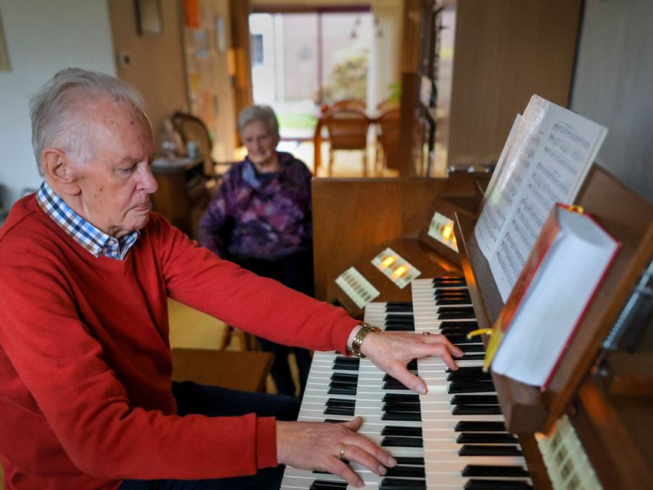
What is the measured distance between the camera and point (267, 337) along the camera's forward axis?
4.48 feet

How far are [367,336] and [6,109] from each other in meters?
3.78

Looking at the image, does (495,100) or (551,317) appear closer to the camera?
(551,317)

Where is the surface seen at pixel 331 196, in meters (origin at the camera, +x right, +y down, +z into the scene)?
(0.02, -0.18, 1.95)

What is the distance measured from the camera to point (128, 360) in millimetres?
1195

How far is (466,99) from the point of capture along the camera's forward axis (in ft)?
7.88

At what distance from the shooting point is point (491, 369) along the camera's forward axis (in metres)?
0.78

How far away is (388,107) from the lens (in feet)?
26.3

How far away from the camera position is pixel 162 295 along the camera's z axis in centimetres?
135

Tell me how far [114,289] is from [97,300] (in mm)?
50

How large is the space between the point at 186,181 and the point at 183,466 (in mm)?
3401

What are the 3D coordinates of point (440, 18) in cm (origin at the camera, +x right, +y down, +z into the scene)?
(66, -131, 307)

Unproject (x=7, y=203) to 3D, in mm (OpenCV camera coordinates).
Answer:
(-2543, -333, 4108)

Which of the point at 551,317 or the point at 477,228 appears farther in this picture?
the point at 477,228

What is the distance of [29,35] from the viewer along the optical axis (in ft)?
11.9

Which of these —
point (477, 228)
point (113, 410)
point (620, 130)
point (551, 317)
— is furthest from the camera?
point (620, 130)

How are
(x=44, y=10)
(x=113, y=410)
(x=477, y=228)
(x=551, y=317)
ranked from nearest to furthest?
(x=551, y=317) < (x=113, y=410) < (x=477, y=228) < (x=44, y=10)

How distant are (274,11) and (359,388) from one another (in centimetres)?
980

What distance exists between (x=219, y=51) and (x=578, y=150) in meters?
6.72

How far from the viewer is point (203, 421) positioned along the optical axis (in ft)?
3.16

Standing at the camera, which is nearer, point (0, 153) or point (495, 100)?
point (495, 100)

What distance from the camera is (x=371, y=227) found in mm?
1945

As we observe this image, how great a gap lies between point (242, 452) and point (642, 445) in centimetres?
63
